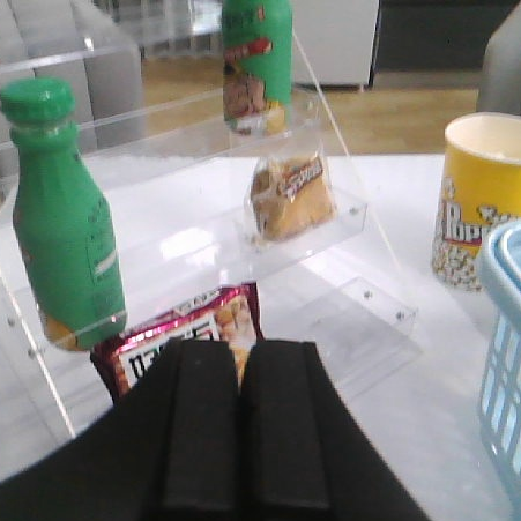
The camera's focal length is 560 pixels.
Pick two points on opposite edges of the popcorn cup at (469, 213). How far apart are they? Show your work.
Real size ≈ 19.4 cm
Edges: (437, 275), (520, 117)
Size in pixels = √((520 − 437)² + (275 − 117)²) = 178 px
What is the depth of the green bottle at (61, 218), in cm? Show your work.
Real size ≈ 19.5 cm
Edges: (38, 78), (83, 349)
Size in pixels = √((83 − 38)² + (349 − 78)²) = 275 px
Distance from the camera = focal length × real size / size in pixels = 560 × 19.5 / 275 = 39.7 cm
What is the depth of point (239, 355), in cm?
46.2
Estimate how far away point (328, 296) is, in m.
0.649
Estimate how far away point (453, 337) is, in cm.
59.1
